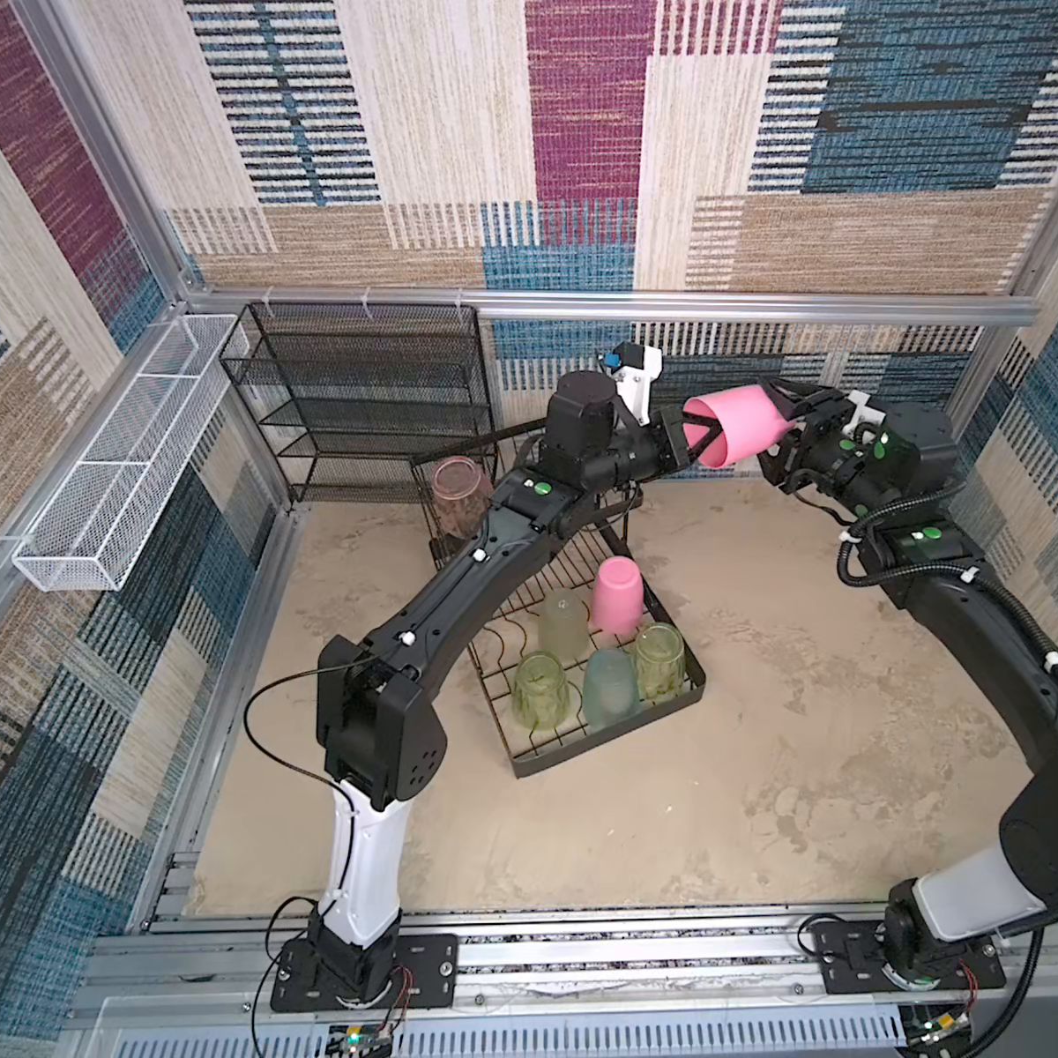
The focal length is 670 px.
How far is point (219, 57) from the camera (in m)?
0.741
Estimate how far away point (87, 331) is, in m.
0.782
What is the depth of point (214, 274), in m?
0.941
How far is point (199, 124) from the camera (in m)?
0.793
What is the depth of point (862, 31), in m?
0.734
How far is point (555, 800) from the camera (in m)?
0.873
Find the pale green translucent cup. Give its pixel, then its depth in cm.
(564, 613), 92.7 cm
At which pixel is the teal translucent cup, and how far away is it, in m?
(611, 681), 0.855 m
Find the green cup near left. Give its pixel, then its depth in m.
(541, 691), 0.886 m
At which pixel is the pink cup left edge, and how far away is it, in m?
(619, 579), 0.945 m
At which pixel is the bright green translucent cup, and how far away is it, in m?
(659, 655), 0.893 m
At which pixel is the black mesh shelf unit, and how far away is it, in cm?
(335, 393), 111.4 cm
